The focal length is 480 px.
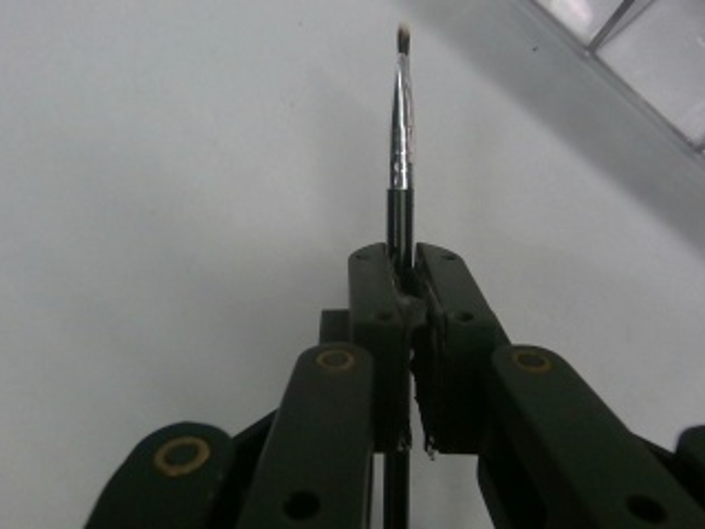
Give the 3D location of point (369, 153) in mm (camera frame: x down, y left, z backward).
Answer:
(-33, -5, -144)

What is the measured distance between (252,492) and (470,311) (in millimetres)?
46

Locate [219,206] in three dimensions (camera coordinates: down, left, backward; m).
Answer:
(-0.018, 0.040, -0.145)

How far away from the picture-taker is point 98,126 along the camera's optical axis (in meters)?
0.150

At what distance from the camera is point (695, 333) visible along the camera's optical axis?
0.436ft

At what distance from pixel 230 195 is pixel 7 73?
3.34 inches

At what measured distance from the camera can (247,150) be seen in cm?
14.6

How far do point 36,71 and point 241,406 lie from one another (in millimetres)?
125

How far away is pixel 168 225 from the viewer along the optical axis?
5.73 inches

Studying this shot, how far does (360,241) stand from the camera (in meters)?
0.141

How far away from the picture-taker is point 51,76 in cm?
15.3

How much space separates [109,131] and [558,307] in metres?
0.146

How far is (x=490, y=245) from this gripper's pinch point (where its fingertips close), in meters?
0.042

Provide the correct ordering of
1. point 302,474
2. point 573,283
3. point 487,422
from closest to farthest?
point 302,474 → point 487,422 → point 573,283

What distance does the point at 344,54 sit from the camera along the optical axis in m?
0.147

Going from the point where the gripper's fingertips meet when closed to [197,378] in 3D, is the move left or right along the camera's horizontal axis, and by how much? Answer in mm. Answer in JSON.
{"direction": "left", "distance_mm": 55}

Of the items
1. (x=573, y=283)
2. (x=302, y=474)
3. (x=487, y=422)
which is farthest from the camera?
(x=573, y=283)

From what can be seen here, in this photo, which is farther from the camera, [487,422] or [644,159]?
[644,159]

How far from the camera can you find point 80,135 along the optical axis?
15.0 centimetres

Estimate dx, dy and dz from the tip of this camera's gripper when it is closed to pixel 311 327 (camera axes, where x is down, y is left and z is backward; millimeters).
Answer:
(12, 22, -27)

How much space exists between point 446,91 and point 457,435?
0.104 m

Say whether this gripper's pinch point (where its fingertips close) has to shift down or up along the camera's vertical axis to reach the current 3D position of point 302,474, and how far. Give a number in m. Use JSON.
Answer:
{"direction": "down", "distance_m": 0.016}

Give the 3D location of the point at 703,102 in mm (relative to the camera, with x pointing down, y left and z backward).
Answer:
(-47, -102, -137)

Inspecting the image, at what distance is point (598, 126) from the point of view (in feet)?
0.460

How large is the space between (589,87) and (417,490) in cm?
12.6

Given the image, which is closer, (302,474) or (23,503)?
(302,474)

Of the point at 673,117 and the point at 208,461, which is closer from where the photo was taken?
the point at 208,461
